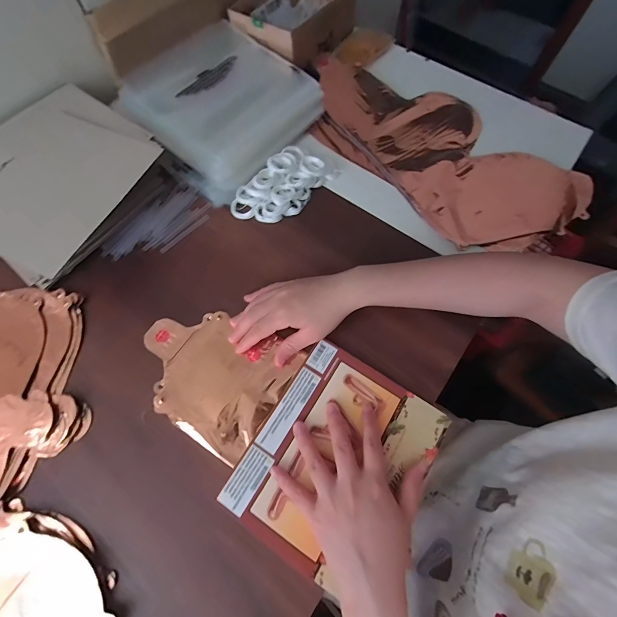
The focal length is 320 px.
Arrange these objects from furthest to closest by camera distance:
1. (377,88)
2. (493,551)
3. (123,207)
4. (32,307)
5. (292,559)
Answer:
1. (377,88)
2. (123,207)
3. (32,307)
4. (292,559)
5. (493,551)

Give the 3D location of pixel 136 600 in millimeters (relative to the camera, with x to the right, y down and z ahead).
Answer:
(-150, 254, 281)

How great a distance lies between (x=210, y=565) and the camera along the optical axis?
289 mm

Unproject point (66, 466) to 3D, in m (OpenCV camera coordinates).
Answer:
(-0.237, 0.155, 0.316)

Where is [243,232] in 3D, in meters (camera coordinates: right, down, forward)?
(-0.084, -0.099, 0.420)

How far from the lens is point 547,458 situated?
277mm

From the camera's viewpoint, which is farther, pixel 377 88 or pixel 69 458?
pixel 377 88

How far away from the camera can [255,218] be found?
42.7cm

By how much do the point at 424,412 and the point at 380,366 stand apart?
0.065m

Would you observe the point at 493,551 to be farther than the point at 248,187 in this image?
No

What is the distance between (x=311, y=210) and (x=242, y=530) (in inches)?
14.55

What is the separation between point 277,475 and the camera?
1.009 ft

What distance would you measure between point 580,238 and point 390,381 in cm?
76.5

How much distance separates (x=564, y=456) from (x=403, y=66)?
2.123 ft

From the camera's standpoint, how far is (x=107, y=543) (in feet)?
0.960

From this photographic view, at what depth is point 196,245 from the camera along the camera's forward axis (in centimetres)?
41.6

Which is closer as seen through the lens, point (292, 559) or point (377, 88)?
point (292, 559)

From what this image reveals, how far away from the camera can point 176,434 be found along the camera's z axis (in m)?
0.328

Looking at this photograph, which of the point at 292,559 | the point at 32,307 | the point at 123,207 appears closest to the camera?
the point at 292,559

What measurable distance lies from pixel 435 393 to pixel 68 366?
0.401 metres

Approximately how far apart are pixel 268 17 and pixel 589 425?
690 millimetres

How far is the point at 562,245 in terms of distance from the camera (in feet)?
2.667

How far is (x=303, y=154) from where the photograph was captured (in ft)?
1.487
